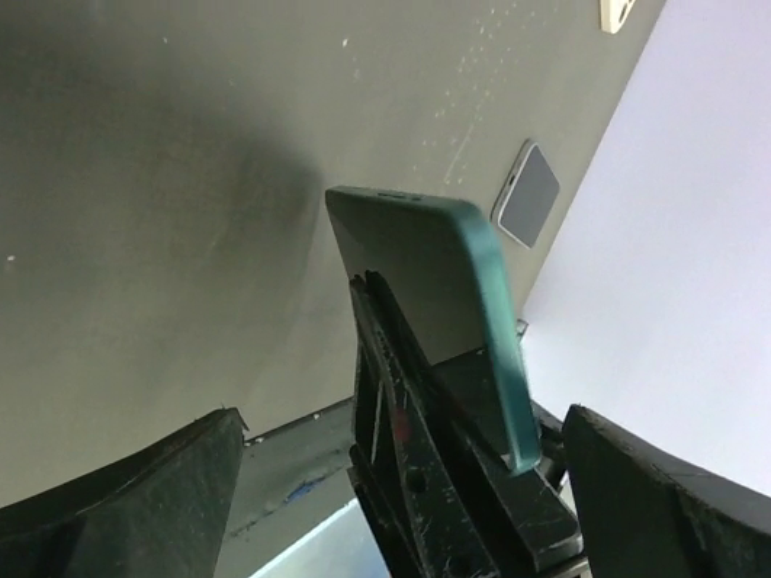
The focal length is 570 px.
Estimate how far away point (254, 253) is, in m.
0.229
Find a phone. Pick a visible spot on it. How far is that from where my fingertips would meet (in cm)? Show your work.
Where the fingertips would meet: pixel (400, 421), depth: about 14.9 cm
Phone: pixel (529, 193), depth: about 49.5 cm
Forward = object depth - fingertip depth = 49.5 - 14.9 = 34.6 cm
Right of the fingertips: about 11.5 cm
Down from the fingertips: about -15.4 cm
Distance = sqrt(forward^2 + right^2 + down^2) = sqrt(34.6^2 + 11.5^2 + (-15.4)^2) = 39.6 cm
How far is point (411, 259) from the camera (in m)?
0.165
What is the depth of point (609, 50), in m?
0.527
